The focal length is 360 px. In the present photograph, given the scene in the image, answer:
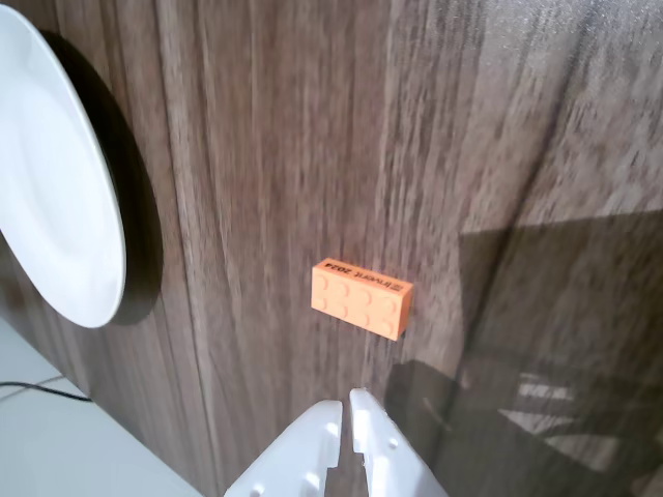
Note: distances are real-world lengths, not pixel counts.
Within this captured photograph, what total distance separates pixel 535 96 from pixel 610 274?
0.153ft

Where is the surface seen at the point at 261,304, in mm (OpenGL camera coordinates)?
(-19, -16, -169)

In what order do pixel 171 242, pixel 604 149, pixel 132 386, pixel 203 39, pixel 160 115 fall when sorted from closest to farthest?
pixel 604 149, pixel 203 39, pixel 160 115, pixel 171 242, pixel 132 386

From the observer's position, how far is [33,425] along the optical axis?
39.3 cm

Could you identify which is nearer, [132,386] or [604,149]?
[604,149]

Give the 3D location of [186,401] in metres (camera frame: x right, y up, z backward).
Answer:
(-0.080, -0.090, -0.249)

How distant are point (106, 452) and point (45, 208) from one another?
24.8cm

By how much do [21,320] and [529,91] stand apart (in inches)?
22.26

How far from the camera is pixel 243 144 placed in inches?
5.62

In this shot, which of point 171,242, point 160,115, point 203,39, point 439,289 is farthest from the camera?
point 171,242

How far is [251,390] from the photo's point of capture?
0.651ft

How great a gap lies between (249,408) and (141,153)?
0.150m

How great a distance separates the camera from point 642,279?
84mm

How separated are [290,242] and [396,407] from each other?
77 millimetres

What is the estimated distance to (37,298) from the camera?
1.253 feet

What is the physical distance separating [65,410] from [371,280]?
43.2cm

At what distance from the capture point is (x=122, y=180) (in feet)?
0.670

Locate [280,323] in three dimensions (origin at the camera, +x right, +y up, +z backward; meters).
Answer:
(-0.010, -0.024, -0.166)

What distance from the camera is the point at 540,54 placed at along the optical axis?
8.2 cm

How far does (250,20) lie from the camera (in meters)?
0.123

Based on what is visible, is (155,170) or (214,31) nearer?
(214,31)

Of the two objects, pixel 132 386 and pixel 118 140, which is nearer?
pixel 118 140

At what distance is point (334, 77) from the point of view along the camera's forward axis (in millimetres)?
112
